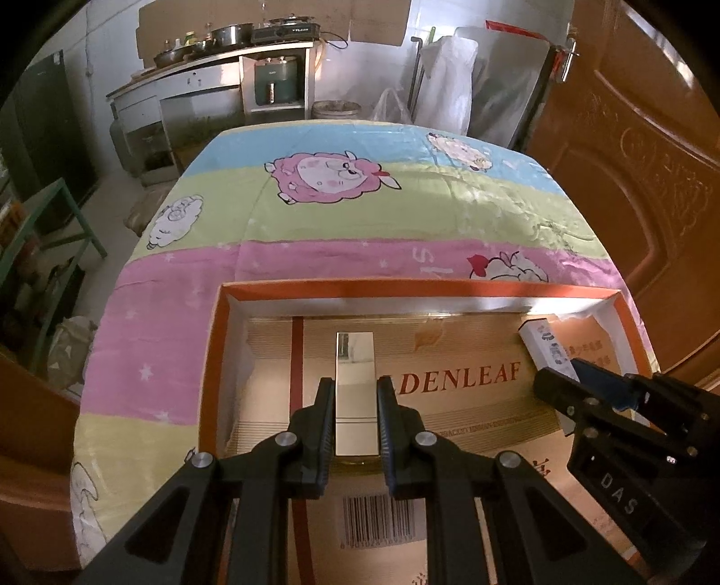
Give the depth of the mirrored gold bar near <356, 392> relative to the camera. (Unit: inches) Round it. Say it as you would aloud. Four inches
The orange-rimmed box near <405, 287> or the point at <461, 100>, which one's closer? The orange-rimmed box near <405, 287>
Tell me how far into the scene the point at <489, 155> sits, measured from the camera. (Unit: inches) Round it. Say it as you would aloud. Thirteen inches
Estimate, in the real 3D scene, the distance from the orange-rimmed box near <405, 287> to the point at <372, 126>. (Unit: inches) Round it. Say it as you would aloud. Twelve inches
Tell me how far into the scene the point at <165, 381> sits, measured from the camera. (Unit: inches) Round it. Say it as you would aloud. Five inches
Which is more close to camera, the point at <435, 478> or the point at <372, 126>? The point at <435, 478>
Report the depth value at the point at <245, 235>. (Unit: inches) Round it. Say it as you would aloud. Eight inches
